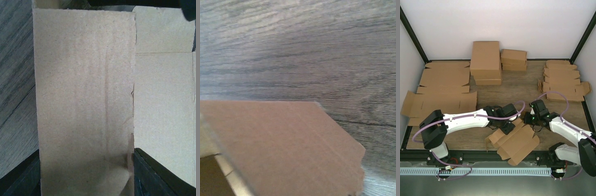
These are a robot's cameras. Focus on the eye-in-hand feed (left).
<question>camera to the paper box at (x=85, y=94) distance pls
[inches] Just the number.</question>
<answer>2.9</answer>
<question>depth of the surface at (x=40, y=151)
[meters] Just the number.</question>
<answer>0.071</answer>
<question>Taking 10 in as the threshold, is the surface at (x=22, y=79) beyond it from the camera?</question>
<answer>no</answer>
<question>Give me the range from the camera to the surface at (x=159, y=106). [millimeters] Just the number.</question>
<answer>174</answer>
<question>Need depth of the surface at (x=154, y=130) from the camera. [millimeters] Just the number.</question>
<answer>174</answer>
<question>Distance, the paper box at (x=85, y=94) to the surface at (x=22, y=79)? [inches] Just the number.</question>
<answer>4.3</answer>
